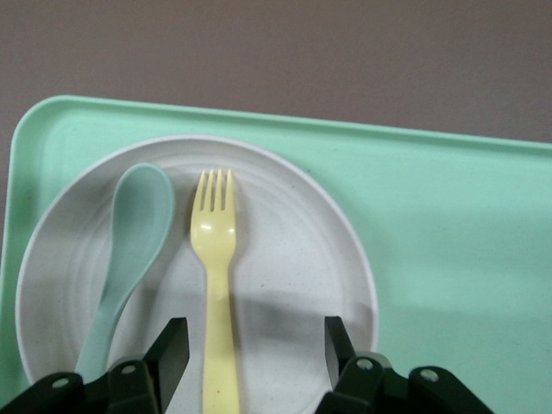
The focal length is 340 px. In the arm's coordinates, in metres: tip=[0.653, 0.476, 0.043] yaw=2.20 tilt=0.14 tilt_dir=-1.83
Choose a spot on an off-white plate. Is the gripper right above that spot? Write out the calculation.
Off-white plate: at (293, 260)
Going straight down, the gripper lands at: (264, 307)
Error right in the picture ≈ 0.017 m
Error up in the picture ≈ 0.028 m
Picture right, in the arm's axes = (cos(yaw), sin(yaw)) = (cos(2.20), sin(2.20)) = (-0.589, 0.808)
Picture up, in the arm's axes = (-sin(yaw), cos(yaw)) = (-0.808, -0.589)
Move = error right × picture right + error up × picture up = 0.017 × (-0.589, 0.808) + 0.028 × (-0.808, -0.589) = (-0.033, -0.003) m
Target = tip + move = (0.653, 0.476) + (-0.033, -0.003) = (0.620, 0.473) m
Length of the move = √((-0.033)² + (-0.003)²) = 0.033 m
Lined up (within 0.02 m)? 0.033 ≥ 0.02, so no
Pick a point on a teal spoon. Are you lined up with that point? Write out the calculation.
Teal spoon: at (130, 234)
Going straight down, the gripper lands at: (264, 307)
Error right in the picture ≈ -0.074 m
Error up in the picture ≈ 0.046 m
Picture right, in the arm's axes = (cos(yaw), sin(yaw)) = (cos(2.20), sin(2.20)) = (-0.589, 0.808)
Picture up, in the arm's axes = (-sin(yaw), cos(yaw)) = (-0.808, -0.589)
Move = error right × picture right + error up × picture up = -0.074 × (-0.589, 0.808) + 0.046 × (-0.808, -0.589) = (0.006, -0.087) m
Target = tip + move = (0.653, 0.476) + (0.006, -0.087) = (0.659, 0.389) m
Length of the move = √(0.006² + (-0.087)²) = 0.087 m
Lined up (within 0.02 m)? 0.087 ≥ 0.02, so no
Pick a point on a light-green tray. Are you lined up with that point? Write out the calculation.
Light-green tray: at (448, 224)
Going straight down, the gripper lands at: (264, 307)
Error right in the picture ≈ 0.109 m
Error up in the picture ≈ 0.048 m
Picture right, in the arm's axes = (cos(yaw), sin(yaw)) = (cos(2.20), sin(2.20)) = (-0.589, 0.808)
Picture up, in the arm's axes = (-sin(yaw), cos(yaw)) = (-0.808, -0.589)
Move = error right × picture right + error up × picture up = 0.109 × (-0.589, 0.808) + 0.048 × (-0.808, -0.589) = (-0.103, 0.060) m
Target = tip + move = (0.653, 0.476) + (-0.103, 0.060) = (0.550, 0.536) m
Length of the move = √((-0.103)² + 0.060²) = 0.119 m
Lined up (within 0.02 m)? 0.119 ≥ 0.02, so no
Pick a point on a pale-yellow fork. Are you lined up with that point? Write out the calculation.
Pale-yellow fork: at (216, 260)
Going straight down, the gripper lands at: (264, 307)
Error right in the picture ≈ -0.027 m
Error up in the picture ≈ 0.029 m
Picture right, in the arm's axes = (cos(yaw), sin(yaw)) = (cos(2.20), sin(2.20)) = (-0.589, 0.808)
Picture up, in the arm's axes = (-sin(yaw), cos(yaw)) = (-0.808, -0.589)
Move = error right × picture right + error up × picture up = -0.027 × (-0.589, 0.808) + 0.029 × (-0.808, -0.589) = (-0.008, -0.039) m
Target = tip + move = (0.653, 0.476) + (-0.008, -0.039) = (0.645, 0.437) m
Length of the move = √((-0.008)² + (-0.039)²) = 0.040 m
Lined up (within 0.02 m)? 0.040 ≥ 0.02, so no
